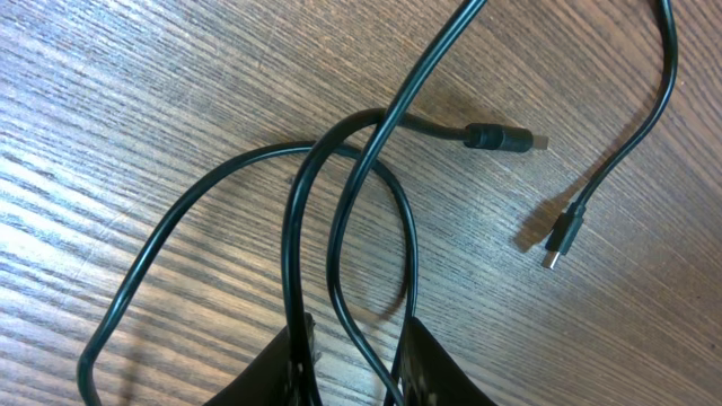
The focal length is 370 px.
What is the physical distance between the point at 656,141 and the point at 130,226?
0.192 metres

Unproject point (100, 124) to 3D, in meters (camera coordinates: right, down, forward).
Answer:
(-0.070, -0.021, 0.097)

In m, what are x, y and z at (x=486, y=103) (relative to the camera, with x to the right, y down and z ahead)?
(0.042, -0.034, 0.122)

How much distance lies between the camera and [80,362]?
114 mm

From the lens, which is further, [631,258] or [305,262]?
[631,258]

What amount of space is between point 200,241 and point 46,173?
0.141ft

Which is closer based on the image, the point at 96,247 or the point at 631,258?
the point at 96,247

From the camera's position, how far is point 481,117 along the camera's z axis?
123 millimetres

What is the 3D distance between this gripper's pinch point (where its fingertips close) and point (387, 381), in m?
0.057

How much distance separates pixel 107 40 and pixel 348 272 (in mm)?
96

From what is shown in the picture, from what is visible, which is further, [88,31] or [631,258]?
[631,258]

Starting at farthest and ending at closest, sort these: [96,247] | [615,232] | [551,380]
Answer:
[551,380] → [615,232] → [96,247]

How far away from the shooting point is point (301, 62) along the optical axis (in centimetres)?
10.4

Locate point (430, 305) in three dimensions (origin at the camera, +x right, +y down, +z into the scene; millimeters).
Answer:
(27, 39, 143)

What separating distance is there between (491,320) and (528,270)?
2.6cm

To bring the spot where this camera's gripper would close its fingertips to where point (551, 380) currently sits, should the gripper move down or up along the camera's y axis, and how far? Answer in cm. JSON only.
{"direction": "down", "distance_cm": 5.2}

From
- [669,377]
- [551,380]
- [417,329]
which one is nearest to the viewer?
[417,329]

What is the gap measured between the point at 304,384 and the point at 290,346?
0.016 metres

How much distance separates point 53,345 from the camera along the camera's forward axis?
112 mm

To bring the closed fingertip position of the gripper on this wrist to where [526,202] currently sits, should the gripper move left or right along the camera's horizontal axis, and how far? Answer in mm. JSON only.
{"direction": "right", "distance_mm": 63}

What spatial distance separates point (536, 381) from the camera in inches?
6.82

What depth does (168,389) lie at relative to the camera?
0.127m

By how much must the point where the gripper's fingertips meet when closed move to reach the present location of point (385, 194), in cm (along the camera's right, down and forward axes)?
(0.9, -3.7, 2.8)

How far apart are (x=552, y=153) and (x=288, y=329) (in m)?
0.112

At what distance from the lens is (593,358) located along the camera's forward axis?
17.8 centimetres

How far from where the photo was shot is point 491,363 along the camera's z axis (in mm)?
161

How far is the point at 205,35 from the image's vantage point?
3.79 inches
